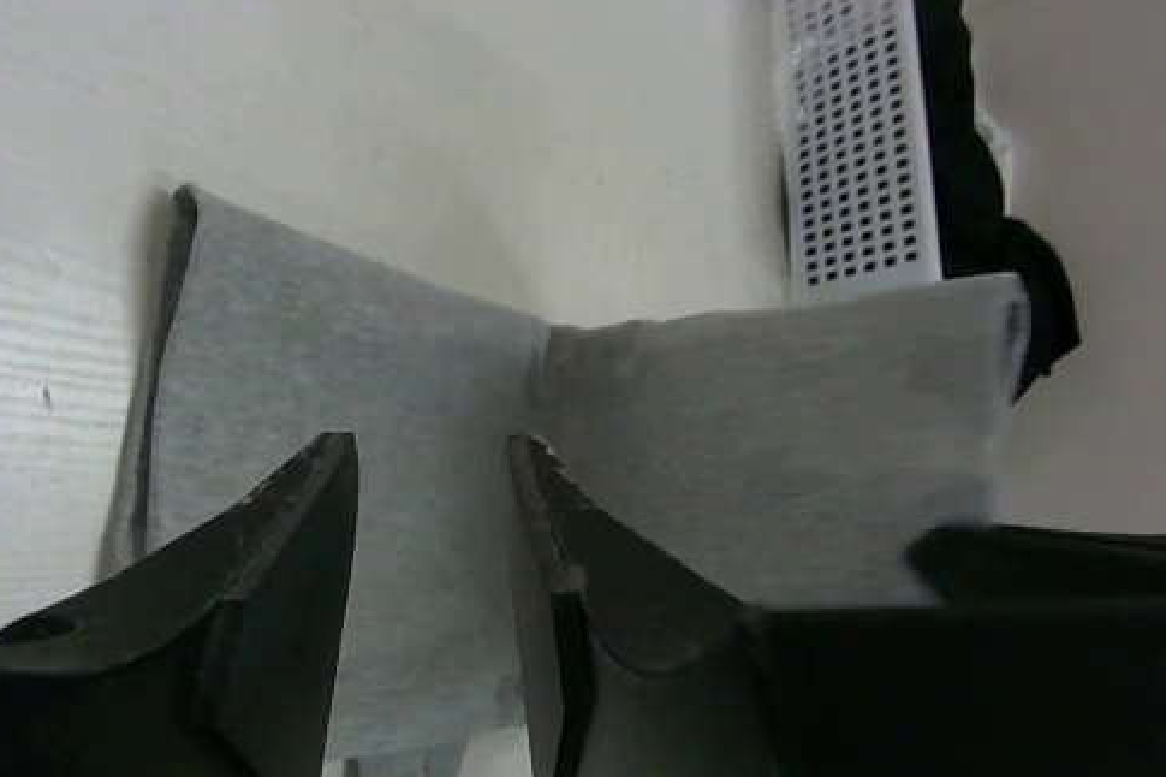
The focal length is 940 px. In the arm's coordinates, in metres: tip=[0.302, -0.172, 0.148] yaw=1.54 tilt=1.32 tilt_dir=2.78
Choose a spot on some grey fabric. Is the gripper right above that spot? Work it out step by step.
Grey fabric: pixel (780, 446)
Going straight down, the gripper lands at: (15, 513)
Error right in the image ≈ 0.152 m
Error up in the image ≈ 0.023 m
Image right, in the arm's axes = (cos(yaw), sin(yaw)) = (cos(1.54), sin(1.54)) = (0.031, 1.000)
Image up, in the arm's axes = (-sin(yaw), cos(yaw)) = (-1.000, 0.031)
Move = error right × image right + error up × image up = 0.152 × (0.031, 1.000) + 0.023 × (-1.000, 0.031) = (-0.018, 0.153) m
Target = tip + move = (0.302, -0.172) + (-0.018, 0.153) = (0.284, -0.019) m
Length of the move = √((-0.018)² + 0.153²) = 0.154 m
Lined up (within 0.02 m)? 0.154 ≥ 0.02, so no
